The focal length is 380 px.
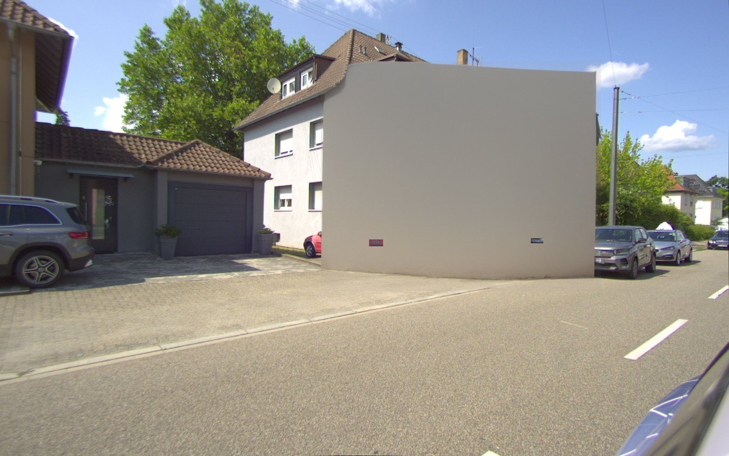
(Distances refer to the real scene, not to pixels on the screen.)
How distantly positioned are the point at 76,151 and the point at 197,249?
177 inches

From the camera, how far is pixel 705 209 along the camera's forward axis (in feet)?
234

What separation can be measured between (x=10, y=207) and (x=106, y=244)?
4.99 meters

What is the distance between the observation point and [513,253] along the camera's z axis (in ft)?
58.4

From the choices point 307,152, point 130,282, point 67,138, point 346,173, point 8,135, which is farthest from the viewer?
point 307,152

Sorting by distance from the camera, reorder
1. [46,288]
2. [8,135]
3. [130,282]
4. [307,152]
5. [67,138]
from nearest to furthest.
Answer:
[46,288], [130,282], [8,135], [67,138], [307,152]

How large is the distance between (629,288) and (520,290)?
9.48 ft

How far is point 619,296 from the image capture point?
8147 mm

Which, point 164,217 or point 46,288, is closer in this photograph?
point 46,288

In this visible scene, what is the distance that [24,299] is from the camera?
641 cm

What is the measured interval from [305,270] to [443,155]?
38.7 ft

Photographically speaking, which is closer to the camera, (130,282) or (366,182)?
(130,282)

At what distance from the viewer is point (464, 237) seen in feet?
53.1

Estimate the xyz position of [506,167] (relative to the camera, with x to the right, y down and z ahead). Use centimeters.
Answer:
(937, -343, 2404)

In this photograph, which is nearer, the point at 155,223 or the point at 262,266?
the point at 262,266

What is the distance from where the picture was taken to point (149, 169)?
1238 centimetres

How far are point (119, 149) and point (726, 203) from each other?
4003 inches

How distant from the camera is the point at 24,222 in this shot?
7.18 meters

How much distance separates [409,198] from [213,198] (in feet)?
29.9

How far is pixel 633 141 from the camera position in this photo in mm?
29512

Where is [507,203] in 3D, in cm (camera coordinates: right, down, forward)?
(987, -127, 2511)

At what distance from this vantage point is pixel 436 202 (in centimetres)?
1951

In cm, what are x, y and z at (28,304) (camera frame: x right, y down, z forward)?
(-540, 128, 615)
